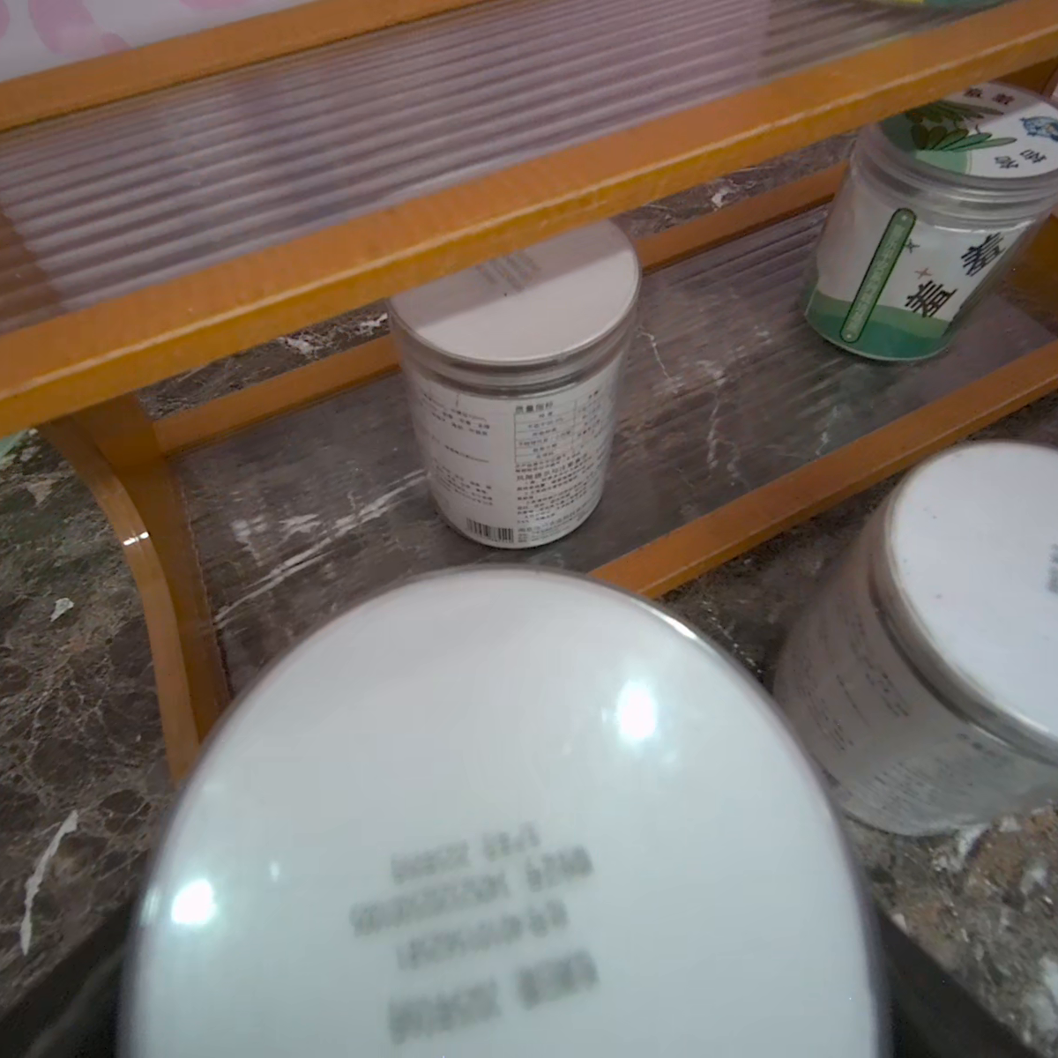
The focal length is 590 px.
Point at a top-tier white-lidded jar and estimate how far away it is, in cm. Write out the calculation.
Position in the image: (509, 843)
Edges: (174, 812), (832, 812)
Size in pixels = 832 − 174 = 658 px
Actual size ≈ 8.0 cm
Depth = focal length × actual size ÷ size in pixels = 590 × 8.0 ÷ 658 = 7.2 cm
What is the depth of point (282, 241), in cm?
13.7
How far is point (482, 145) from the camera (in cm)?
15.7
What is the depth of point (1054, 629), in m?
0.14
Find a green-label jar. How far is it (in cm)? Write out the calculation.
Position in the image: (967, 167)
Edges: (853, 152), (1003, 270)
Size in pixels = √((1003 − 853)² + (270 − 152)²) = 191 px
Actual size ≈ 8.3 cm
Depth = focal length × actual size ÷ size in pixels = 590 × 8.3 ÷ 191 = 25.6 cm
